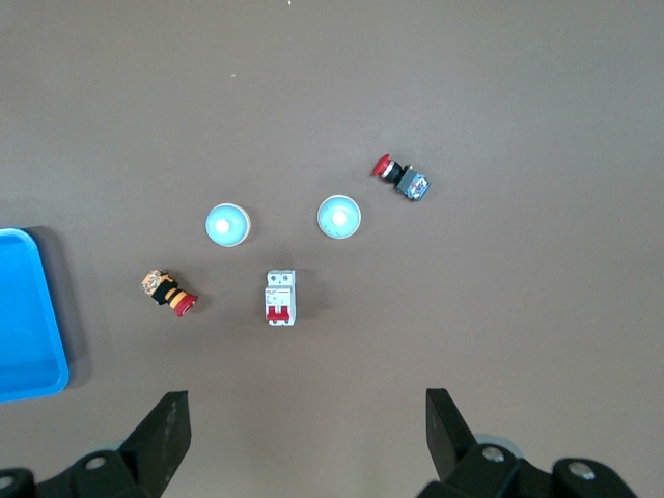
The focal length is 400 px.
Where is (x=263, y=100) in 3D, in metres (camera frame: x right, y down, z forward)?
(-0.104, -0.219, 0.581)

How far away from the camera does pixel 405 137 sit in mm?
586

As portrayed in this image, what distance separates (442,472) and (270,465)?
2.041 ft

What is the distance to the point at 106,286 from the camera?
24.45 inches

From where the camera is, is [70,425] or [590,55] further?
[70,425]

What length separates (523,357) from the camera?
63.0cm

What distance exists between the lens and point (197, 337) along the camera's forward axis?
631mm

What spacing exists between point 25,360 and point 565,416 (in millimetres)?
874

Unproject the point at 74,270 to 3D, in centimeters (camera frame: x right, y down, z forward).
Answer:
(-40.4, 3.0, 61.8)

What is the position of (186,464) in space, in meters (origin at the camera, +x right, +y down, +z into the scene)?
(-0.247, 0.356, 0.663)

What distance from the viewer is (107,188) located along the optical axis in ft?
1.971

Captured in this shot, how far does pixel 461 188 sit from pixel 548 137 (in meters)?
0.145

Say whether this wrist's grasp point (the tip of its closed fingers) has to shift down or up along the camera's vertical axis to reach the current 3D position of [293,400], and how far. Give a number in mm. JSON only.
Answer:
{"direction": "down", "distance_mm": 182}

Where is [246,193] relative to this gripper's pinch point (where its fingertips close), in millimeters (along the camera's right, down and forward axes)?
(-121, -145, 437)

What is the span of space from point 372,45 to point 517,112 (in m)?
0.230

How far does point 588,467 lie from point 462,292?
539 millimetres

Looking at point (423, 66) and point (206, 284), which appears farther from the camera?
point (206, 284)

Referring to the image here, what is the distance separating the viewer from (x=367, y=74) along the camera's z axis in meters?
0.574

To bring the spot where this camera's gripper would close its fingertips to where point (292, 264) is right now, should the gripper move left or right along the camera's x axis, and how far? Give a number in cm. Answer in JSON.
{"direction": "left", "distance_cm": 5.4}

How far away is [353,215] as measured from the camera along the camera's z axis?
1.864ft

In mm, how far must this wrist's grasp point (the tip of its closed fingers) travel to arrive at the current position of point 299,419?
533

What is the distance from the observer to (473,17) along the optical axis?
56.2cm

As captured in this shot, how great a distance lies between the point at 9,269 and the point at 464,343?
2.349 ft

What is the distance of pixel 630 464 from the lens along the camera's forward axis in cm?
65.4
